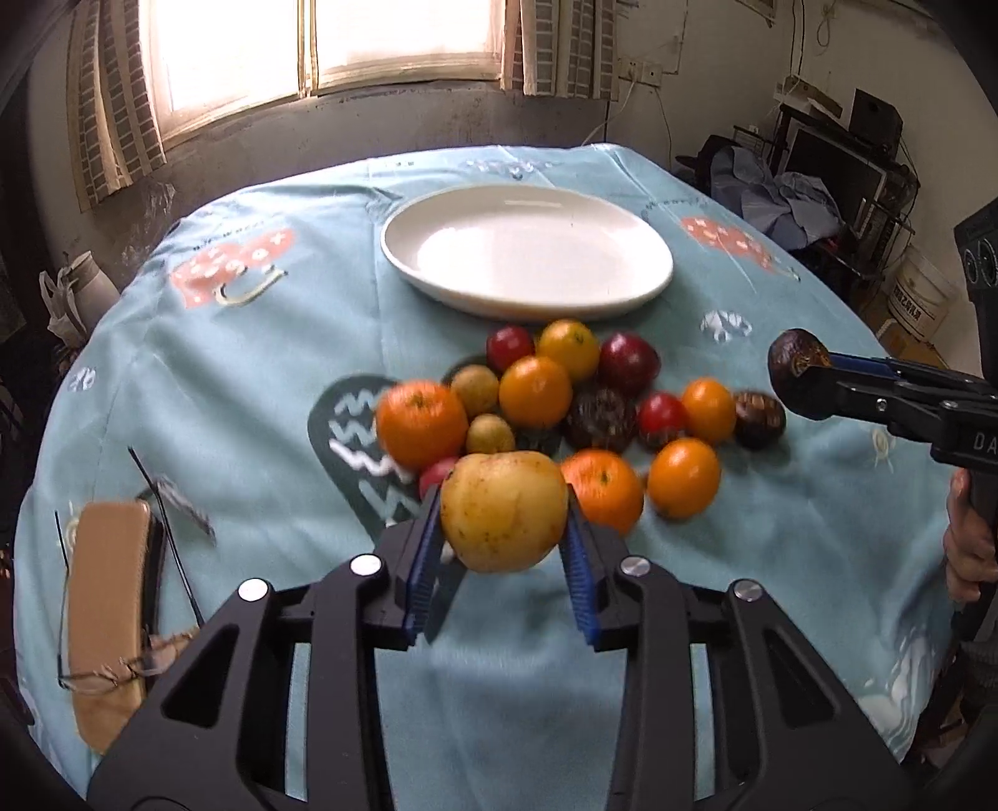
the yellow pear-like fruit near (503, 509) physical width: 1.4 inches.
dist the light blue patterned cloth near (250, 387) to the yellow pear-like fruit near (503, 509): 8.2 inches.
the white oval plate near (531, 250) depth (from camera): 13.4 inches.
